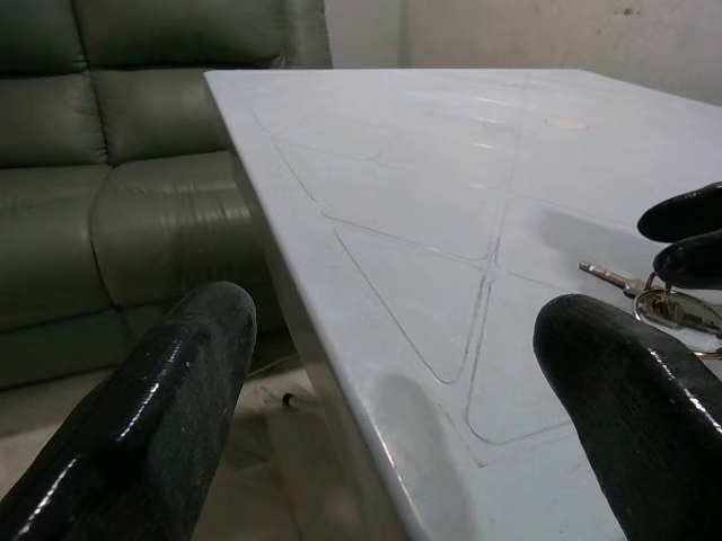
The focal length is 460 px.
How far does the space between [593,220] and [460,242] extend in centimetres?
10.5

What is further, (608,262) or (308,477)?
(308,477)

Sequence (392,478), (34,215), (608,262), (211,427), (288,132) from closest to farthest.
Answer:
1. (211,427)
2. (392,478)
3. (608,262)
4. (288,132)
5. (34,215)

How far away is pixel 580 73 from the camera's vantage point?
883 millimetres

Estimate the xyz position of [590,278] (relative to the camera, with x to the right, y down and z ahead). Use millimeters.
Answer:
(119, 6, 240)

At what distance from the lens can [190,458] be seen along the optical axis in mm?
69

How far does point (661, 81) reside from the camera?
2.975 ft

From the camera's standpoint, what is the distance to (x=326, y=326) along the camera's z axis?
196mm

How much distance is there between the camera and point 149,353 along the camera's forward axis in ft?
0.228

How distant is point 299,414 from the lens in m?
1.033

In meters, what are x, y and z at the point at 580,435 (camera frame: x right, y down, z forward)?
(0.042, 0.032, 0.088)

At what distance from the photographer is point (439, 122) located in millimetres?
517

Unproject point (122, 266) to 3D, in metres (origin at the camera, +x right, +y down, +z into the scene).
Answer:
(-0.463, -0.002, 0.878)

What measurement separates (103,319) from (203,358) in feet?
3.371

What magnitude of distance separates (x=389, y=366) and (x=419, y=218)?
0.139 meters

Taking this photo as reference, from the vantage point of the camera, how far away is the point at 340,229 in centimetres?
27.8

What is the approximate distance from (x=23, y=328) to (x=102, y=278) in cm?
20.0

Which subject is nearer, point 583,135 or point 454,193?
point 454,193

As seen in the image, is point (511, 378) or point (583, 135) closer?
point (511, 378)

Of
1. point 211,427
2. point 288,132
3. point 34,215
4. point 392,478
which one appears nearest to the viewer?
point 211,427

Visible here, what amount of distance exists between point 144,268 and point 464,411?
869 millimetres

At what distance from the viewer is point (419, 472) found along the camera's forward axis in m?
0.137

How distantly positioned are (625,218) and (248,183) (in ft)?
0.880
